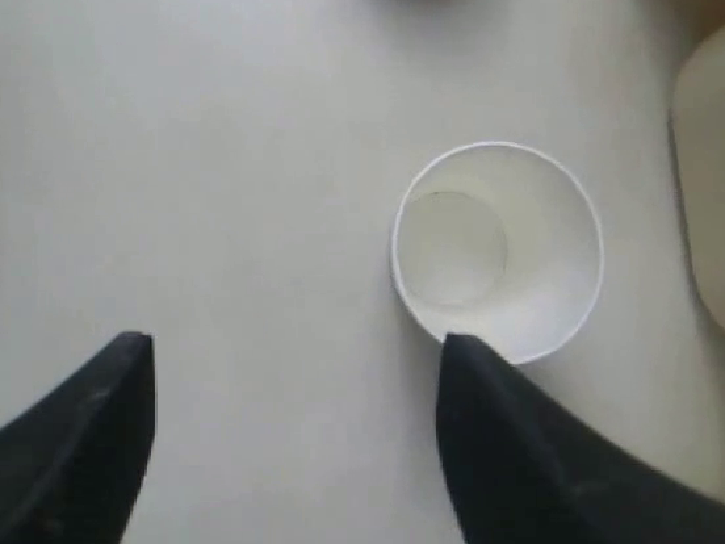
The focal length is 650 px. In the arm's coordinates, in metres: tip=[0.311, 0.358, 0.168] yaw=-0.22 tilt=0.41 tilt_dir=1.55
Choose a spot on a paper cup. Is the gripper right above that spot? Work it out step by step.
Paper cup: pixel (498, 254)
Spot straight below the gripper: (326, 292)
Offset right in the picture ≈ 0.080 m
Offset up in the picture ≈ 0.020 m
Picture right, in the arm's axes = (cos(yaw), sin(yaw)) = (cos(-0.22), sin(-0.22)) = (0.976, -0.218)
Picture up, in the arm's axes = (-sin(yaw), cos(yaw)) = (0.218, 0.976)
Move = offset right × picture right + offset up × picture up = 0.080 × (0.976, -0.218) + 0.020 × (0.218, 0.976) = (0.082, 0.002) m
Target = tip + move = (0.311, 0.358) + (0.082, 0.002) = (0.393, 0.360) m
Length of the move = √(0.082² + 0.002²) = 0.082 m
Lined up (within 0.02 m)? 0.082 ≥ 0.02, so no
